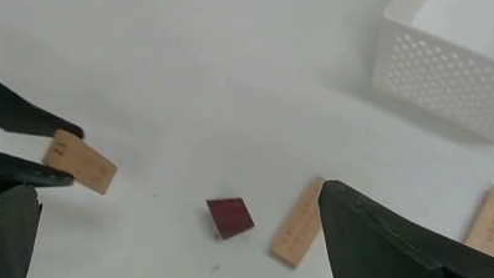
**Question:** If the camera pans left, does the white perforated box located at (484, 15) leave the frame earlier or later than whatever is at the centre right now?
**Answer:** earlier

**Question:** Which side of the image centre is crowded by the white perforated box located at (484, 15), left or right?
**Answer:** right

